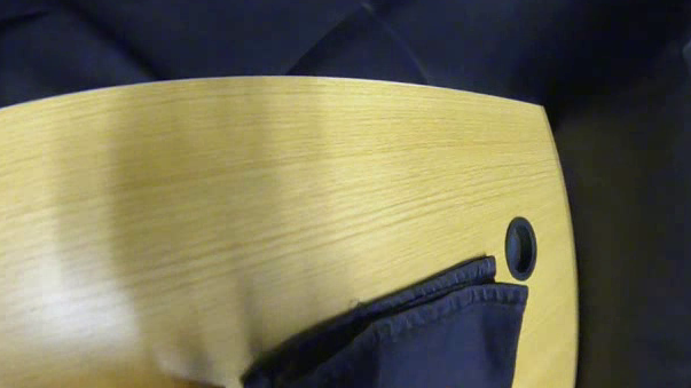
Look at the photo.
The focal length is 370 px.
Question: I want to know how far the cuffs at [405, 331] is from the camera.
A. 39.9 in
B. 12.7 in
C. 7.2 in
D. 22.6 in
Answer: C

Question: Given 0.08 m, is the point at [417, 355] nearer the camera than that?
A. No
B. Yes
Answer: A

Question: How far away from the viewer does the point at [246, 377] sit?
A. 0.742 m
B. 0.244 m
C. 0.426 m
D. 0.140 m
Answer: D

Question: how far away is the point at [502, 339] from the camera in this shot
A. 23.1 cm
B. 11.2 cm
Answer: A

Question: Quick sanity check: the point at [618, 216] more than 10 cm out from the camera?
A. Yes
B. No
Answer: A

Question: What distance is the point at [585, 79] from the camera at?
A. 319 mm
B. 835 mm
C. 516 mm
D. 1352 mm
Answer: A

